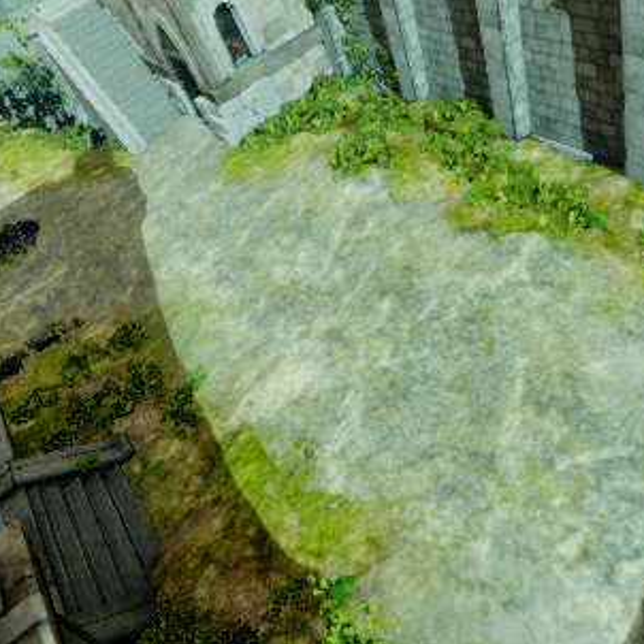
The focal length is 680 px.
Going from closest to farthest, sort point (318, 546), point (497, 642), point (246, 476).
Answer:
point (497, 642)
point (318, 546)
point (246, 476)

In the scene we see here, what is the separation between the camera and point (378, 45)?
18.8m

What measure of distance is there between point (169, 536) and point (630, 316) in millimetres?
8845

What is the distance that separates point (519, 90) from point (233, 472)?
10.4 m

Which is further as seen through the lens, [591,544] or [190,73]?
[190,73]

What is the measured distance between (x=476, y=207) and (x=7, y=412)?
36.9 ft

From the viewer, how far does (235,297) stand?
16088 millimetres

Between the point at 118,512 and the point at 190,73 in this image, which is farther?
the point at 190,73

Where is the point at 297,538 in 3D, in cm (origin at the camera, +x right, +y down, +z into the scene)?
(-38, 333, 1093)

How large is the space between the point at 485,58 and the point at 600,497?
394 inches

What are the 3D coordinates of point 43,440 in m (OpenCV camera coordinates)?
(-5.74, 2.39, 14.43)

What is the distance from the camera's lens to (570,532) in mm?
9530

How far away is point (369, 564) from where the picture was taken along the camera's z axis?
402 inches

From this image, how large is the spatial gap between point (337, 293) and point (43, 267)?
1029 centimetres

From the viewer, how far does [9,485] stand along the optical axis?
12.8 meters

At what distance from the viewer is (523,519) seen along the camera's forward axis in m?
9.83

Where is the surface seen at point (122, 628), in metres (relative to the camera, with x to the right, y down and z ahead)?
(-2.95, 4.49, 10.56)

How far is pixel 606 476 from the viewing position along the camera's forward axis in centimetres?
989

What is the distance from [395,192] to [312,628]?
971cm

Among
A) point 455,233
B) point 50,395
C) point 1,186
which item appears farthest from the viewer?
point 1,186

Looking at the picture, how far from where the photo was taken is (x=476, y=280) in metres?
13.2

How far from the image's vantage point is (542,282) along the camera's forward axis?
12.6 metres

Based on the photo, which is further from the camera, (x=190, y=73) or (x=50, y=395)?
(x=190, y=73)
